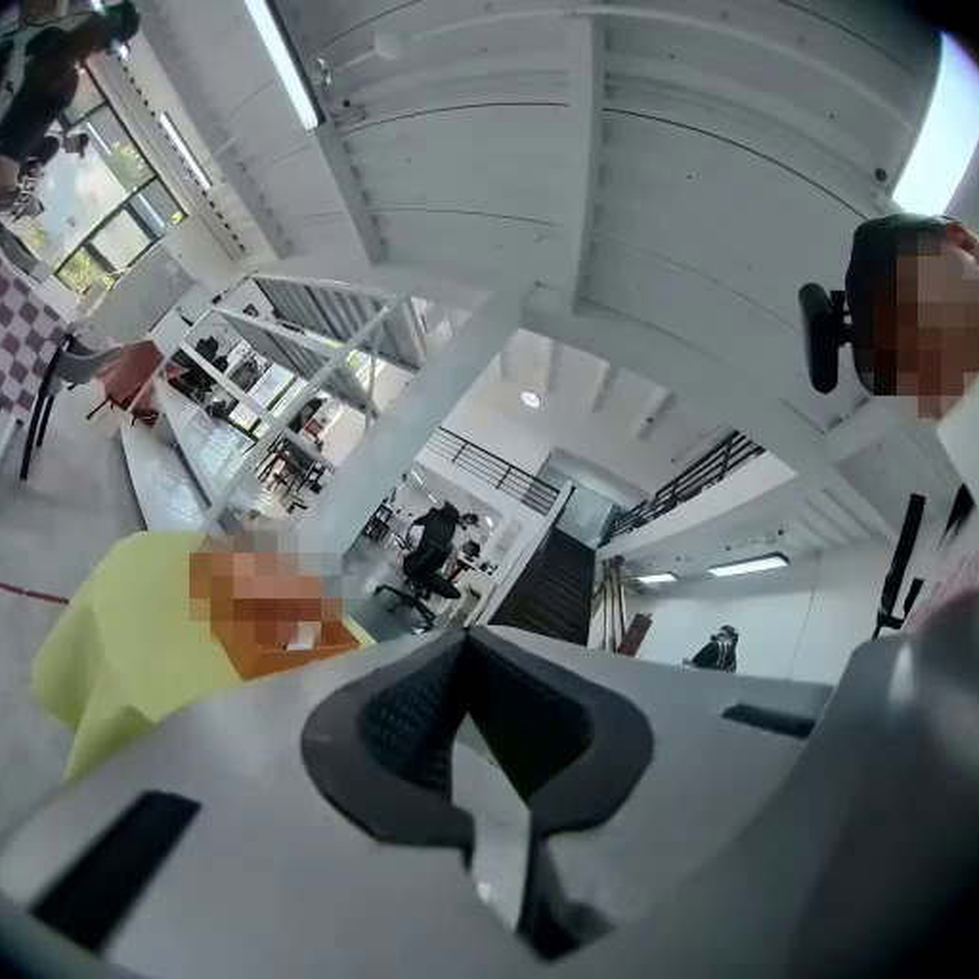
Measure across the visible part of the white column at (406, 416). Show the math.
True size ≈ 28.1 cm
Opposite edges: (391, 405), (429, 434)
Apparent size = √((429 - 391)² + (434 - 405)²) = 48 px
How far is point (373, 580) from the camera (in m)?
3.076
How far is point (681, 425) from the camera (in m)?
5.924
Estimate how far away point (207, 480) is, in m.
1.105
